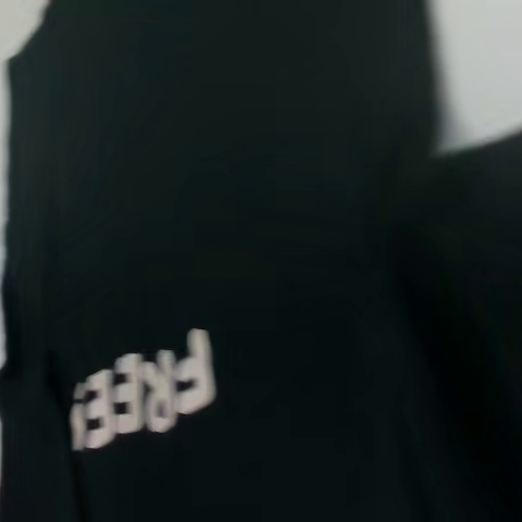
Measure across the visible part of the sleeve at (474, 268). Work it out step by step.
Physical span ≈ 13.4 cm
Opposite edges: (474, 149), (474, 483)
Span in the image = 483 − 149 = 334 px
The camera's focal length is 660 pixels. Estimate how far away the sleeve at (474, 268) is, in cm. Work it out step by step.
Depth = focal length × physical span / span in the image = 660 × 13.4 / 334 = 26.5 cm
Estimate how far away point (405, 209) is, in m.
0.301
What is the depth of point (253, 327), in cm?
37.1
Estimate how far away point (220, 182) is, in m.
0.423
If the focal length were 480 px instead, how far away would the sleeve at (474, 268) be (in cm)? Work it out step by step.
Depth = focal length × physical span / span in the image = 480 × 13.4 / 334 = 19.3 cm
